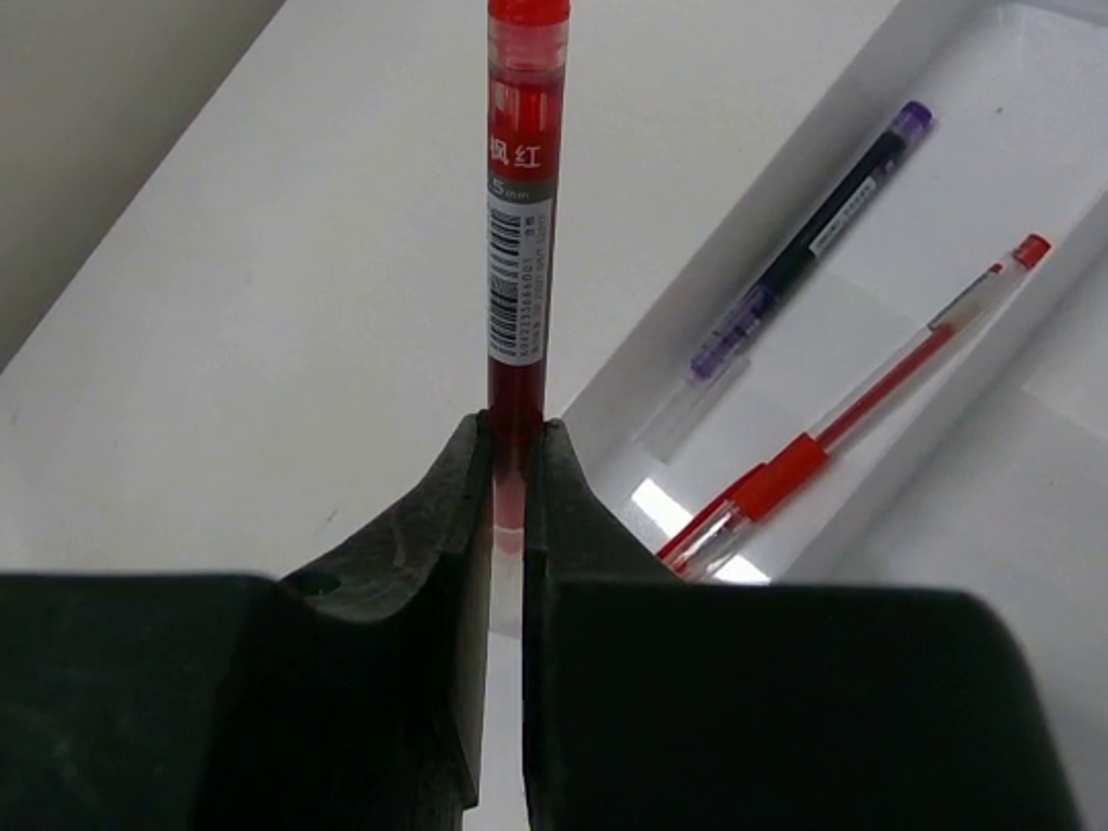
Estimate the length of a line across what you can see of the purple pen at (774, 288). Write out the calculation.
Real span ≈ 13.9 cm
Opposite edges: (650, 448), (920, 103)
Span in the image = √((920 − 650)² + (448 − 103)²) = 438 px
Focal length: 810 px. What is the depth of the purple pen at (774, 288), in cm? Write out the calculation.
Distance = focal length × real span / span in the image = 810 × 13.9 / 438 = 25.7 cm
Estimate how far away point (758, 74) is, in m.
0.30
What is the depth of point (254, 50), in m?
0.51
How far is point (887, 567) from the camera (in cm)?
21.3
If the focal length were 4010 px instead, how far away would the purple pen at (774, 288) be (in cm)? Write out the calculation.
Distance = focal length × real span / span in the image = 4010 × 13.9 / 438 = 127.3 cm
